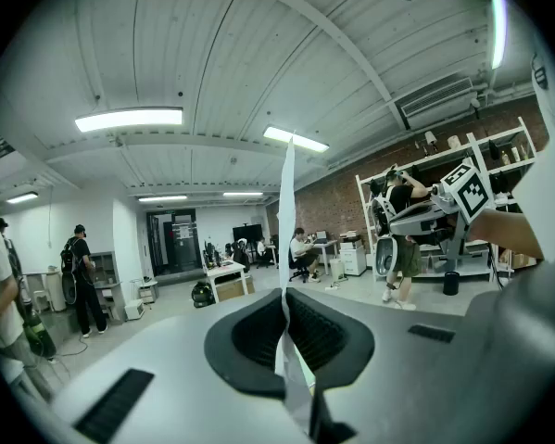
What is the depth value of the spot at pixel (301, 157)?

2.83 m

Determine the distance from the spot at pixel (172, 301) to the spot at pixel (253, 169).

3.65 m

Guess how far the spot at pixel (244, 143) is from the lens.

2.14 m

